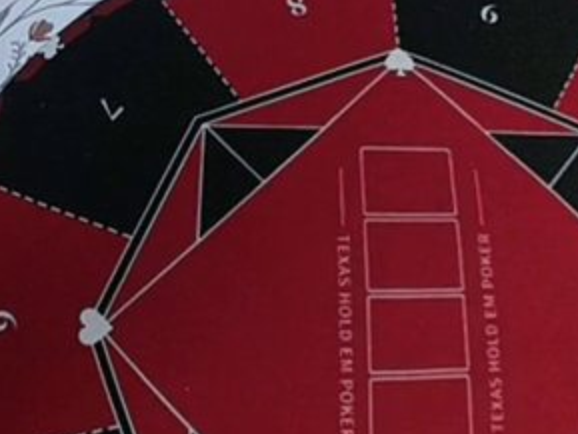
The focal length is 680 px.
depth of the mat at (293,17) (m): 0.36
the spot at pixel (531,45)–the mat at (293,17) distance (m): 0.14
the spot at pixel (73,333) range from camera (m): 0.29
the spot at pixel (131,195) → the spot at pixel (9,187) length (m): 0.06
depth of the spot at pixel (239,101) (m): 0.34
the spot at pixel (131,195) observed depth (m): 0.31
